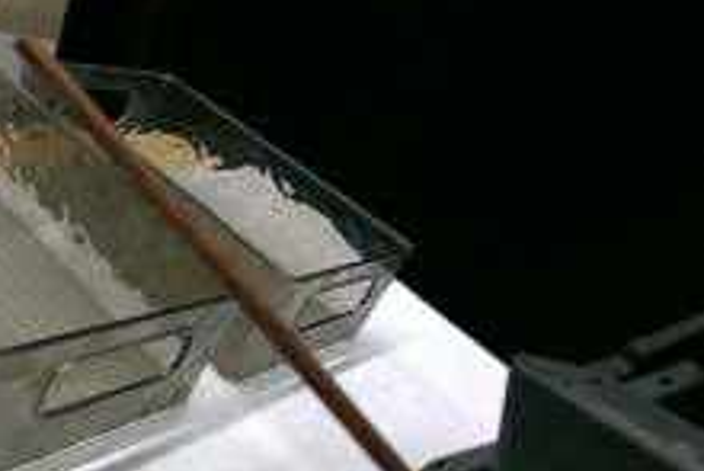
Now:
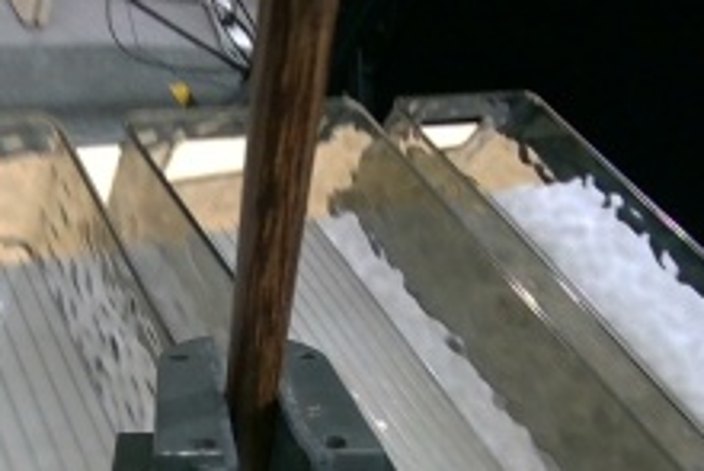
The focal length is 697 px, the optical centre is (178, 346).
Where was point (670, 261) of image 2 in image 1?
[288, 186]
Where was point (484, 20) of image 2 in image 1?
[218, 104]
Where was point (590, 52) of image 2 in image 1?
[301, 119]
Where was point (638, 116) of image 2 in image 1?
[346, 165]
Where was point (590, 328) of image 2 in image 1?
[178, 198]
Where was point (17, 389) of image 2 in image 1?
out of view
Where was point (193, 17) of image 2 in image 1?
out of view
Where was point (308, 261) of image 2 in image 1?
out of view
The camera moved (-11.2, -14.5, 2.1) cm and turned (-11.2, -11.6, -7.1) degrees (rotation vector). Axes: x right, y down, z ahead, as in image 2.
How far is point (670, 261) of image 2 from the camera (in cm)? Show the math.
Same point in image 1: (288, 186)
Lens distortion: small
Without the rotation = (288, 186) rotated by (11.2, 11.6, 7.1) degrees = (484, 46)
Disparity in y = 46 - 261 = -215 px
Pixels from centre = 46 - 346 = -300 px
Depth = (focal length · move down - pixels from centre · move ahead) / disparity = (697 · (-14.5) - (-300) · 2.1) / (-215) = (-10106.5 - (-630)) / (-215) = -9476.5 / (-215) = 44.1 cm
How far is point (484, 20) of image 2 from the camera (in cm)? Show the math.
Same point in image 1: (218, 104)
Lens distortion: small
Without the rotation = (218, 104) rotated by (11.2, 11.6, 7.1) degrees = (418, -58)
Disparity in y = -58 - 20 = -78 px
Pixels from centre = -58 - 346 = -404 px
Depth = (focal length · move down - pixels from centre · move ahead) / disparity = (697 · (-14.5) - (-404) · 2.1) / (-78) = (-10106.5 - (-848.4)) / (-78) = -9258.1 / (-78) = 118.7 cm
